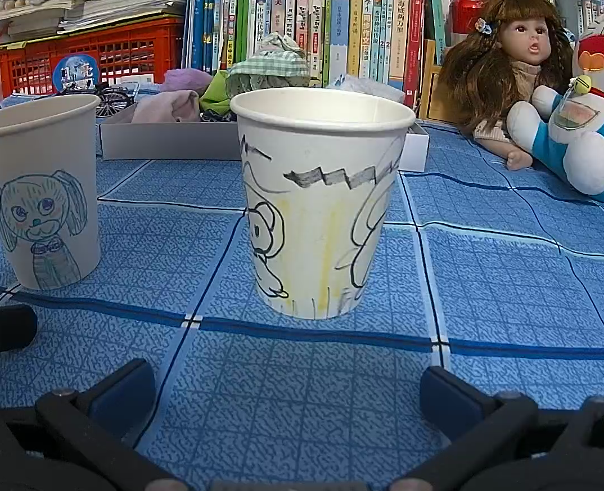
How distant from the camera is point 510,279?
220 millimetres

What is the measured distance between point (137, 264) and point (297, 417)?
0.411 feet

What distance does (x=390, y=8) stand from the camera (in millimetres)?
545

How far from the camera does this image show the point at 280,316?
185mm

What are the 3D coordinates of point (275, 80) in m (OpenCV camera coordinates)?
(-0.023, -0.154, 0.370)

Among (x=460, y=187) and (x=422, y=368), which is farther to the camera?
(x=460, y=187)

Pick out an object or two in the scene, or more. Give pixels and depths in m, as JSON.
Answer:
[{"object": "box", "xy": [161, 139], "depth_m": 0.344}, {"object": "doll", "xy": [509, 74], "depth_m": 0.445}]

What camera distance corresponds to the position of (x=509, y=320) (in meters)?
0.188

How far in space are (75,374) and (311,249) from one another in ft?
0.352

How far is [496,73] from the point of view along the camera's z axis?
1.483 feet

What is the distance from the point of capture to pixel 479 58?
46.7 centimetres

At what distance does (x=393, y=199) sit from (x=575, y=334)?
0.163m

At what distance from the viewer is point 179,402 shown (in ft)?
0.454

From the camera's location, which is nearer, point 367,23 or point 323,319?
point 323,319

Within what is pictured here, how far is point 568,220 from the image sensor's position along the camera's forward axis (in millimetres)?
303

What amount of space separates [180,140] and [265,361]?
247 mm

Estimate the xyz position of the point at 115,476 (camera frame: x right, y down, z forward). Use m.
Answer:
(-0.030, 0.036, 0.054)

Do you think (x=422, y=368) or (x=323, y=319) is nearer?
(x=422, y=368)
